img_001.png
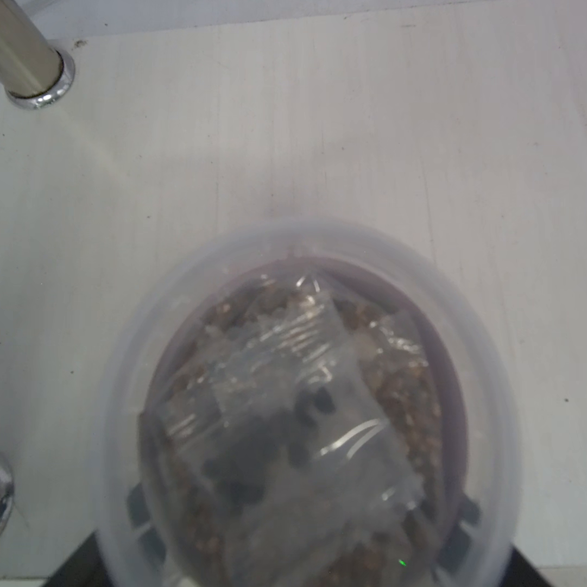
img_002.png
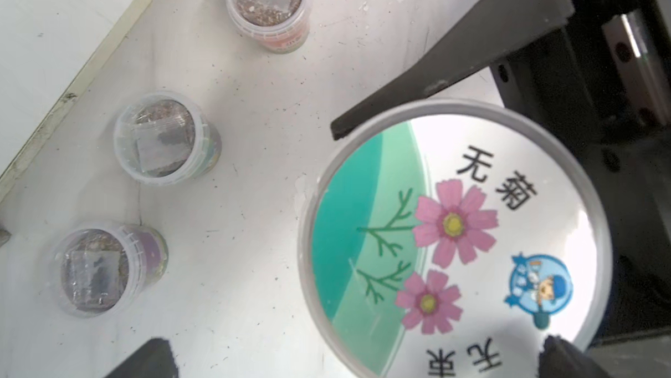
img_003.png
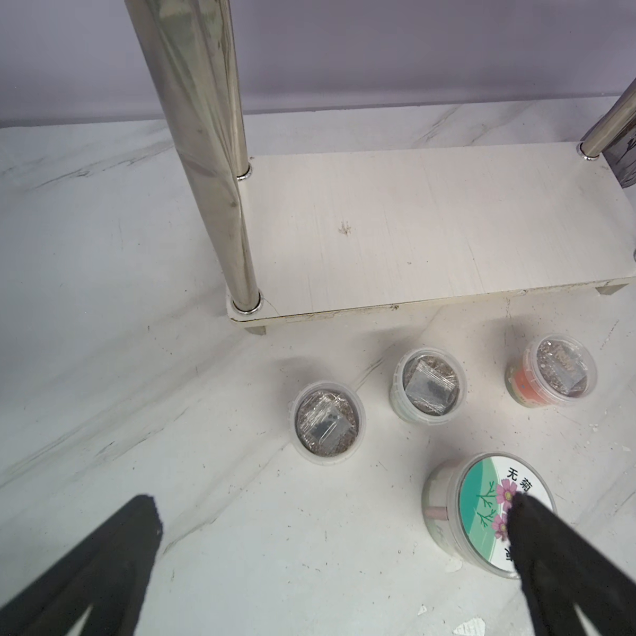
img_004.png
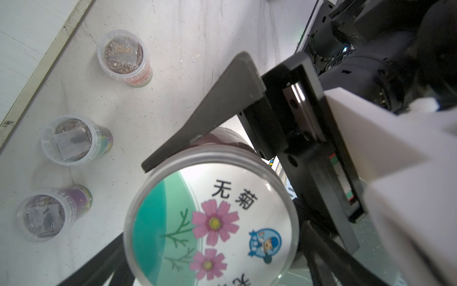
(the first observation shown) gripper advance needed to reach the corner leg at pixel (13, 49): 10.1 cm
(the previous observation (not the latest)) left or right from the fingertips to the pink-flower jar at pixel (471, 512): right
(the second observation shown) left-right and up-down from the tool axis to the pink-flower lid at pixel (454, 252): 2.5 cm right, 1.9 cm up
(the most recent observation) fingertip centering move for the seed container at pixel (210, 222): 0.7 cm left, 2.3 cm up
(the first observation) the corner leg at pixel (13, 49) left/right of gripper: left
